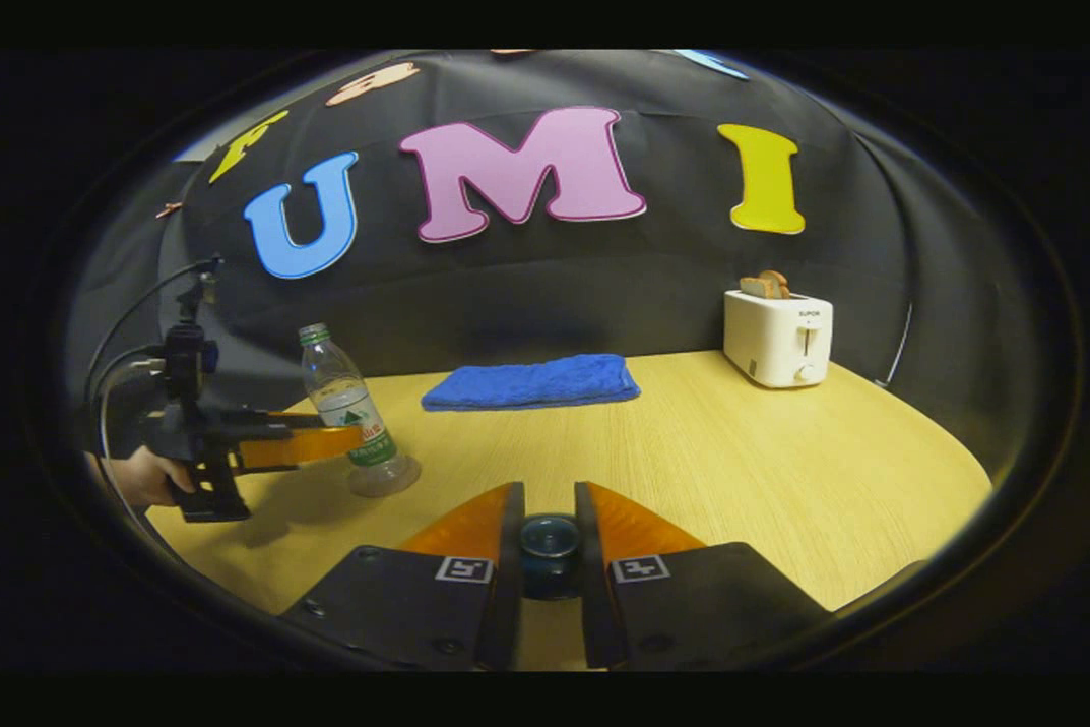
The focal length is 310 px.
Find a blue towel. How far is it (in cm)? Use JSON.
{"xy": [579, 379], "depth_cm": 48.5}
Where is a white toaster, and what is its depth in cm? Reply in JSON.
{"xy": [777, 328], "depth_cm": 33.1}
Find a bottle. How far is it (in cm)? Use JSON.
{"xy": [385, 471], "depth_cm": 29.6}
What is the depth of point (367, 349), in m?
0.59
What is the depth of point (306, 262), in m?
0.43
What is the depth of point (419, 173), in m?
0.34
